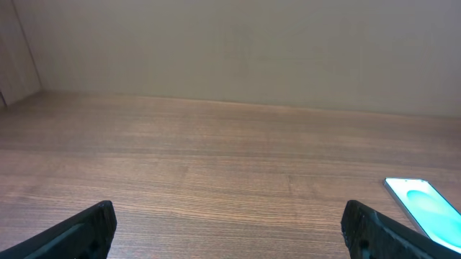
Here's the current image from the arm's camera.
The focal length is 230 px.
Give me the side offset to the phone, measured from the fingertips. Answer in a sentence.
Lining my fingers up with the phone takes a sideways move of 280 millimetres to the right.
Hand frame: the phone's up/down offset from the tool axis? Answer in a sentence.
The end-effector-frame vertical offset from the gripper line to the phone comes out to 174 millimetres down.
